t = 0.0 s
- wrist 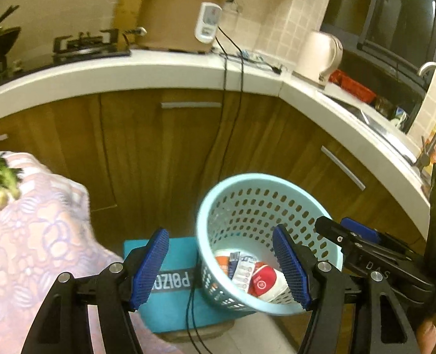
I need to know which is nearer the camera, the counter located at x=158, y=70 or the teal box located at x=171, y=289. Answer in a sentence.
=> Out of the counter located at x=158, y=70 and the teal box located at x=171, y=289, closest to the camera is the counter.
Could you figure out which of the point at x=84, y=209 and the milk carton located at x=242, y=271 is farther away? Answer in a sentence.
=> Of the point at x=84, y=209 and the milk carton located at x=242, y=271, the one sitting further away is the milk carton located at x=242, y=271.
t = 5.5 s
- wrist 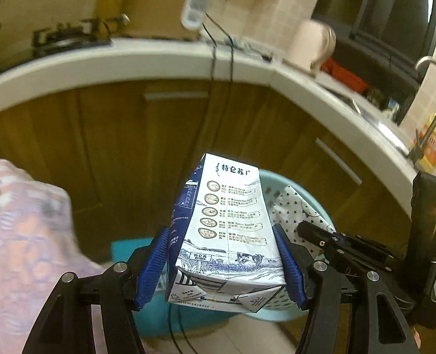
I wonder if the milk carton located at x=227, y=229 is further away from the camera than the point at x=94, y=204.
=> No.
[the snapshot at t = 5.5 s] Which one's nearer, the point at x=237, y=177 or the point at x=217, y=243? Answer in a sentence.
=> Comparing how far the point at x=237, y=177 and the point at x=217, y=243 are from the camera, the nearer is the point at x=217, y=243.
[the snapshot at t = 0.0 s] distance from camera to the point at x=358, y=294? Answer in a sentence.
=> In camera coordinates, the point at x=358, y=294 has a depth of 5.8 centimeters.
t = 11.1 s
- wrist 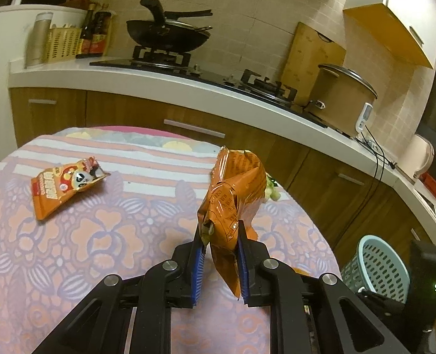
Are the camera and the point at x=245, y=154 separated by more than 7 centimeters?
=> Yes.
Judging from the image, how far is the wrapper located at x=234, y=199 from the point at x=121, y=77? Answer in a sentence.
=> The point at x=121, y=77 lies at a distance from the wrapper located at x=234, y=199 of about 40.0 centimeters.
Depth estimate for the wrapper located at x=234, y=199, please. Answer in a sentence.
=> From the lens, the wrapper located at x=234, y=199 is about 10.7 centimeters away.
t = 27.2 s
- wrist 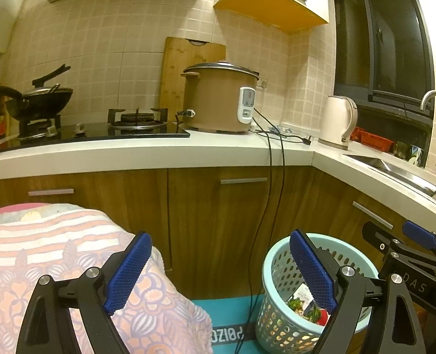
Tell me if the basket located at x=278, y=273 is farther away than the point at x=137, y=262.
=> Yes.
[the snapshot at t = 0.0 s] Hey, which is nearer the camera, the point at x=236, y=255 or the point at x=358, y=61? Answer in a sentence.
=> Checking the point at x=236, y=255 against the point at x=358, y=61, the one with less depth is the point at x=236, y=255.
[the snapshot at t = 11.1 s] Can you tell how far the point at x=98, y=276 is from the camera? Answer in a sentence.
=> The point at x=98, y=276 has a depth from the camera of 13.6 centimeters.
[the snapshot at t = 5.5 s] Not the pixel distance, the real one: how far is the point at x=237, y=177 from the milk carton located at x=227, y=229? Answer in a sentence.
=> The straight-line distance between the point at x=237, y=177 and the milk carton located at x=227, y=229 is 6.2 centimeters.
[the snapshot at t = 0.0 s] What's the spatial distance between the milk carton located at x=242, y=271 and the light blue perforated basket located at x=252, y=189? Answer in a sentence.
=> From the milk carton located at x=242, y=271 to the light blue perforated basket located at x=252, y=189 it is 18.7 centimeters.
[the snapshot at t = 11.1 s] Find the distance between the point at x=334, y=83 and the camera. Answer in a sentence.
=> The point at x=334, y=83 has a depth from the camera of 53.4 centimeters.
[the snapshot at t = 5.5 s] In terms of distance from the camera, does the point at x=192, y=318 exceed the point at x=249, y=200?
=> Yes.
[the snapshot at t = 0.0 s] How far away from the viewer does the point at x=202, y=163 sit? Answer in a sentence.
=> The camera sees the point at x=202, y=163 at a depth of 56.8 centimeters.
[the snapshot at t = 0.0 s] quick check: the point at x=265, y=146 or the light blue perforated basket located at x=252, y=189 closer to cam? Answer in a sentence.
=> Of the point at x=265, y=146 and the light blue perforated basket located at x=252, y=189, the lower depth value goes to the light blue perforated basket located at x=252, y=189.
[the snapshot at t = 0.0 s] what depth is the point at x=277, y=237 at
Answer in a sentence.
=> The point at x=277, y=237 sits 10.8 centimeters from the camera.
